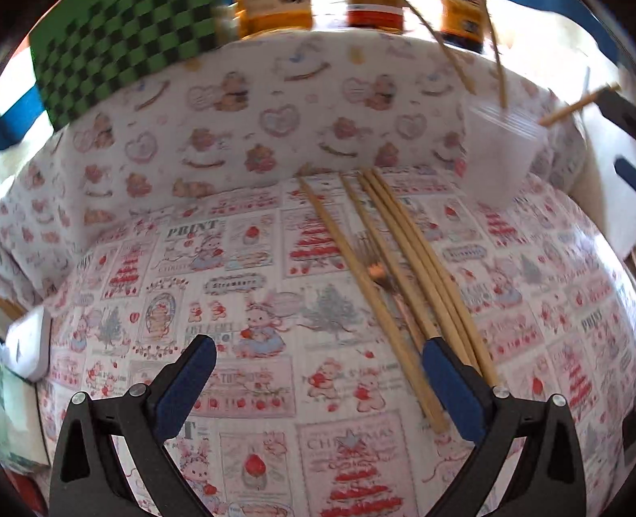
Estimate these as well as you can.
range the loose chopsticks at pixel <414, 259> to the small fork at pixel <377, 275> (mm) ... 30
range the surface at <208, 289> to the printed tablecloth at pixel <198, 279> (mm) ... 14
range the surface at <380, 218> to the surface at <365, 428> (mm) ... 155
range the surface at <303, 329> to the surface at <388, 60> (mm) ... 227
